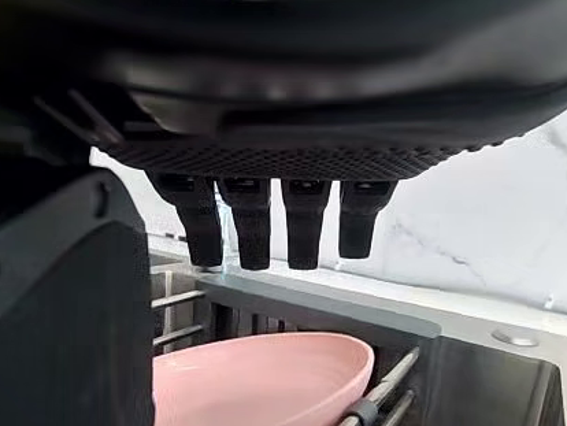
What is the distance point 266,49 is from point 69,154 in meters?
0.03

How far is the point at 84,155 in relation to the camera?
0.225ft

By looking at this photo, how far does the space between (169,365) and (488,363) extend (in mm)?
214

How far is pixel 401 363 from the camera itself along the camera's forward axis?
0.24 meters

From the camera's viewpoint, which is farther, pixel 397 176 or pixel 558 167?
pixel 558 167

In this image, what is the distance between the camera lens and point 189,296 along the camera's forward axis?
37.1cm

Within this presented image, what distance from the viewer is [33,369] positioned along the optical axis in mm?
53

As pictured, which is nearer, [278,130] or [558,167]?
[278,130]

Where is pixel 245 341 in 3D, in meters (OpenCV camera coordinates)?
(-0.029, 0.099, 0.313)

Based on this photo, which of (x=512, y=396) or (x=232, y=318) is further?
(x=232, y=318)

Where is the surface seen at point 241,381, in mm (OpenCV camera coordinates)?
(-28, 112, 269)

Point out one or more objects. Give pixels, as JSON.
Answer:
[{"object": "pink plate", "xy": [254, 407]}]

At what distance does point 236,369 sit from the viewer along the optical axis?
0.930 ft

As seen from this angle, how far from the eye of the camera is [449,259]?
40.7 cm

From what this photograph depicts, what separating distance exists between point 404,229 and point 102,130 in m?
0.40

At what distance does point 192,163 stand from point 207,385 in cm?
22.7

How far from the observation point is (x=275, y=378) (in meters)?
0.27

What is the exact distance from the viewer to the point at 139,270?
0.07 metres
